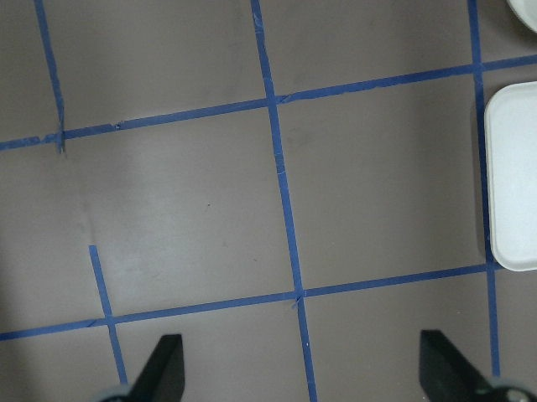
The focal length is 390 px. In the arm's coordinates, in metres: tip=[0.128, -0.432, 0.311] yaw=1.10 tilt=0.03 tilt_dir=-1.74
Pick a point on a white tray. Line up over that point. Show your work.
White tray: at (512, 109)
Spot straight below the gripper: (288, 221)
Gap right in the image ≈ 0.262 m
Gap up in the image ≈ 0.130 m
Image right, in the arm's axes = (cos(yaw), sin(yaw)) = (cos(1.10), sin(1.10)) = (0.454, 0.891)
Image up, in the arm's axes = (-sin(yaw), cos(yaw)) = (-0.891, 0.454)
Move = gap right * image right + gap up * image up = 0.262 * (0.454, 0.891) + 0.130 * (-0.891, 0.454) = (0.003, 0.292) m
Target = tip + move = (0.128, -0.432) + (0.003, 0.292) = (0.131, -0.140) m
Length of the move = sqrt(0.003^2 + 0.292^2) = 0.292 m
Already lined up (within 0.02 m)? 0.292 >= 0.02, so no
